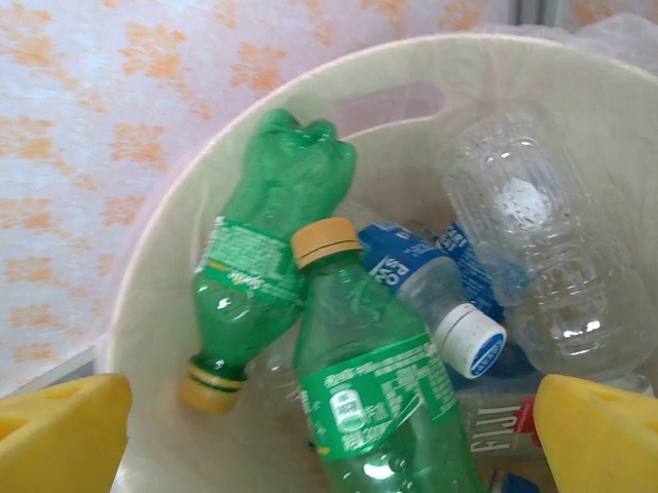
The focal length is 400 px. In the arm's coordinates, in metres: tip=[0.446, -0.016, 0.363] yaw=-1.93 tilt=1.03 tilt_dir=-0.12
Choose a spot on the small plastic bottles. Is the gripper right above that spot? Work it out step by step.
Small plastic bottles: pixel (375, 395)
Where the gripper would land: (397, 422)
Offset right in the picture ≈ -0.006 m
Offset up in the picture ≈ 0.008 m
Picture right, in the arm's axes = (cos(yaw), sin(yaw)) = (cos(-1.93), sin(-1.93)) = (-0.352, -0.936)
Picture up, in the arm's axes = (-sin(yaw), cos(yaw)) = (0.936, -0.352)
Move = offset right × picture right + offset up × picture up = -0.006 × (-0.352, -0.936) + 0.008 × (0.936, -0.352) = (0.010, 0.003) m
Goal = tip + move = (0.446, -0.016) + (0.010, 0.003) = (0.456, -0.013) m
Length of the move = √(0.010² + 0.003²) = 0.010 m
Lined up (within 0.02 m)? 0.010 < 0.02, so yes
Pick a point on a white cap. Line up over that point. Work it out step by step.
White cap: pixel (470, 339)
Where the gripper would land: (397, 422)
Offset right in the picture ≈ 0.027 m
Offset up in the picture ≈ 0.039 m
Picture right, in the arm's axes = (cos(yaw), sin(yaw)) = (cos(-1.93), sin(-1.93)) = (-0.352, -0.936)
Picture up, in the arm's axes = (-sin(yaw), cos(yaw)) = (0.936, -0.352)
Move = offset right × picture right + offset up × picture up = 0.027 × (-0.352, -0.936) + 0.039 × (0.936, -0.352) = (0.027, -0.039) m
Goal = tip + move = (0.446, -0.016) + (0.027, -0.039) = (0.473, -0.055) m
Length of the move = √(0.027² + (-0.039)²) = 0.047 m
Lined up before moving (within 0.02 m)? 0.047 ≥ 0.02, so no
